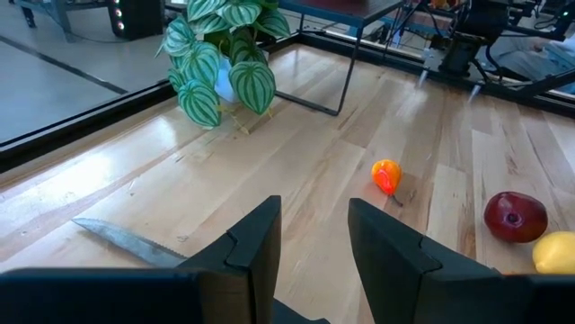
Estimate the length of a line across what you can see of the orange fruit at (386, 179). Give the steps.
Physical size ~ 3.8 cm
Edge pixels: (386, 159), (386, 195)
Size in the image = 195 - 159 = 36 px
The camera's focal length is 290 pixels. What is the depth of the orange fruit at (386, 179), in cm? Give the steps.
Distance from the camera = focal length * physical size / size in the image = 290 * 3.8 / 36 = 30.6 cm
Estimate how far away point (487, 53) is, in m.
0.619
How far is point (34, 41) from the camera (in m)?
2.692
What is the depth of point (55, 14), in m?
2.774
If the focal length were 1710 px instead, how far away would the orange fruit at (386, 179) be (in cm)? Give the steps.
Distance from the camera = focal length * physical size / size in the image = 1710 * 3.8 / 36 = 180.5 cm
